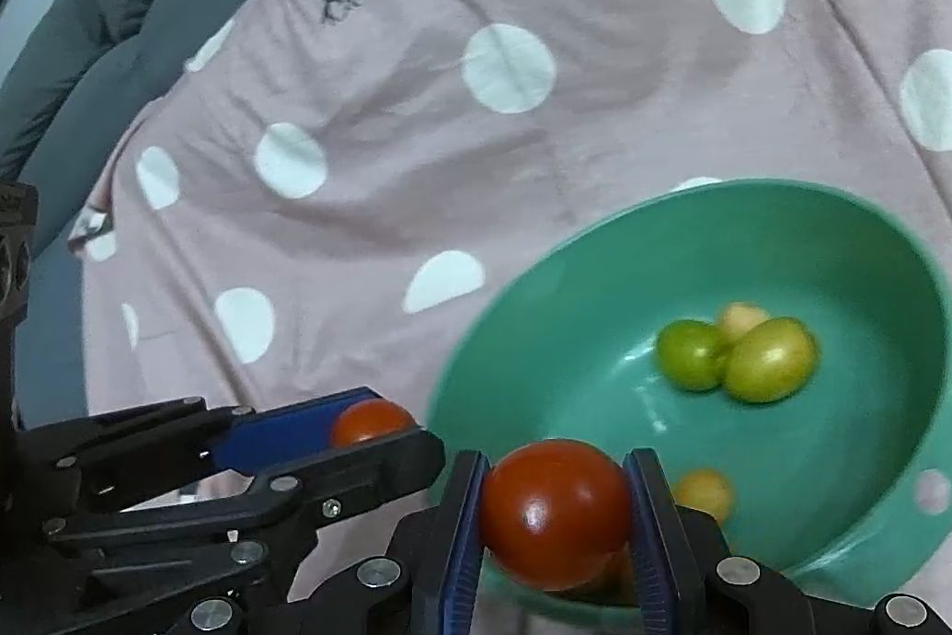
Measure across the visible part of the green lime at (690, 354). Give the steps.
Real size ~ 3.4 cm
Edges: (690, 319), (690, 390)
Size in pixels = 390 - 319 = 71 px
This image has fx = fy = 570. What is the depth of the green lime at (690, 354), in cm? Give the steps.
Distance = focal length * real size / size in pixels = 570 * 3.4 / 71 = 27.3 cm
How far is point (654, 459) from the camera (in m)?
0.113
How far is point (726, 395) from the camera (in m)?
0.264
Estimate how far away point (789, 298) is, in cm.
26.3
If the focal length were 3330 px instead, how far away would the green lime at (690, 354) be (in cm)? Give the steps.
Distance = focal length * real size / size in pixels = 3330 * 3.4 / 71 = 159.5 cm
